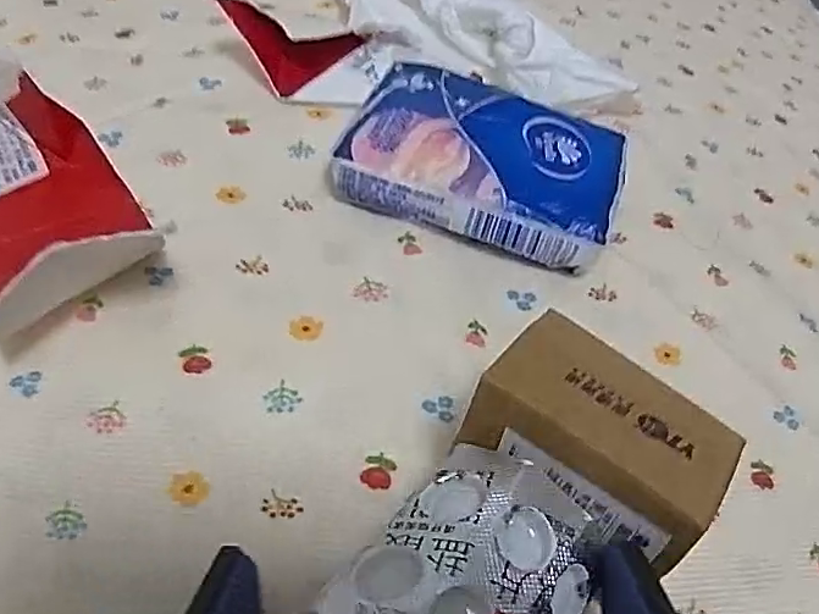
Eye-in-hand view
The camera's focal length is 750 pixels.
Carrying the white tissue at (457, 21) to the red-and-white torn packet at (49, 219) means a horizontal move to the left in the frame.
The way the blue wrapper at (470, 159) must go, vertically in the frame, to land at the white tissue is up.
Relative to the blue wrapper at (470, 159), the red-and-white torn packet at (49, 219) is, in the camera's directions, 11 cm to the left, 2 cm down and 2 cm back.
